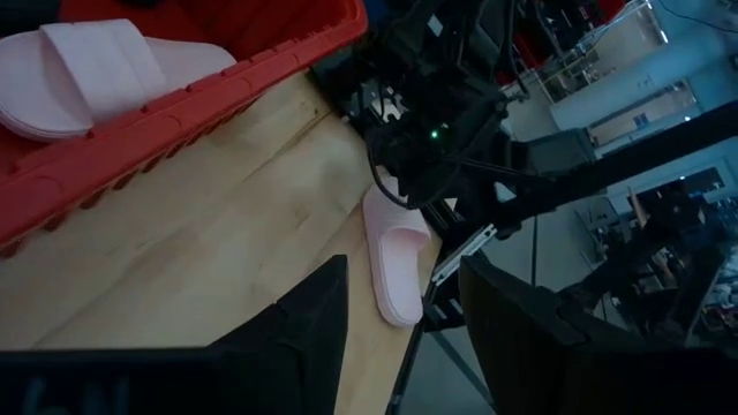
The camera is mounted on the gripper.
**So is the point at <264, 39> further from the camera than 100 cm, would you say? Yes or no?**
no

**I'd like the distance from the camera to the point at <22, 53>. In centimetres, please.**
30.8 cm

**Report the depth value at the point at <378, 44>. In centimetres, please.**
56.4 cm

